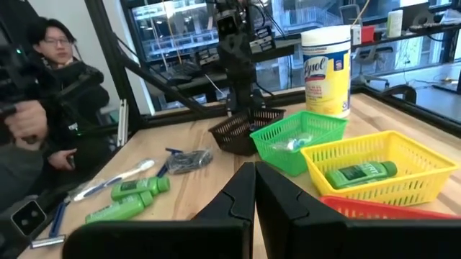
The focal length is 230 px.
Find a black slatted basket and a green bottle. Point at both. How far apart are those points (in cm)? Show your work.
Black slatted basket: pixel (239, 128), depth ≈ 59.2 cm
Green bottle: pixel (370, 172), depth ≈ 33.4 cm
Difference across the image ≈ 19.5 cm
Depth difference = 59.2 − 33.4 = 25.8 cm
Straight-line distance = √(difference across the image² + depth difference²) = √(19.5² + 25.8²) = 32.3 cm
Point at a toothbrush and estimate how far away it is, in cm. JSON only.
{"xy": [146, 164], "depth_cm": 51.5}
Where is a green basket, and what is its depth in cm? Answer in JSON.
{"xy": [289, 160], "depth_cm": 38.3}
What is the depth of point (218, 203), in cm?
6.6
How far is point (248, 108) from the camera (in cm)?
62.9
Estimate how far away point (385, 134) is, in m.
0.368
